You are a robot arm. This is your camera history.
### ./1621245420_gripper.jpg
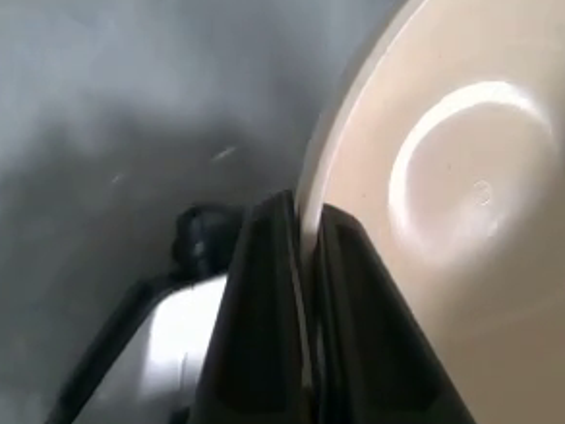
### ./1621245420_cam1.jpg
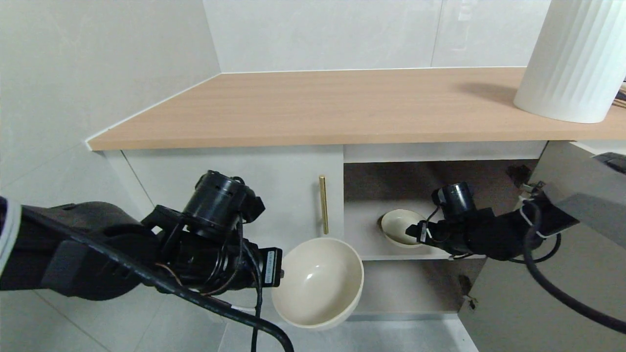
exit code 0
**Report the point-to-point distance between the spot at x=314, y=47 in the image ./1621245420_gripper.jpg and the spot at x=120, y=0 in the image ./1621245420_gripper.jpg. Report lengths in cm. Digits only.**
22.5

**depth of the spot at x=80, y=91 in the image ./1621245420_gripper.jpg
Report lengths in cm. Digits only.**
65.1

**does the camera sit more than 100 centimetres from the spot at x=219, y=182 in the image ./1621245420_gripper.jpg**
No.

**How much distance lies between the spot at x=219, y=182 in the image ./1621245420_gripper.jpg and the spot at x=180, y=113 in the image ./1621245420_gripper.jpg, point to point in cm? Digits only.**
9.0

